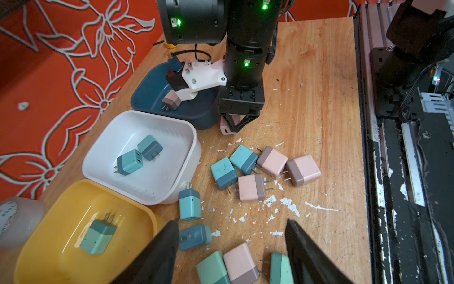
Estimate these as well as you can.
Query: the teal plug at (101,230), width
Reply in plain English.
Result: Around 4.5 cm across.
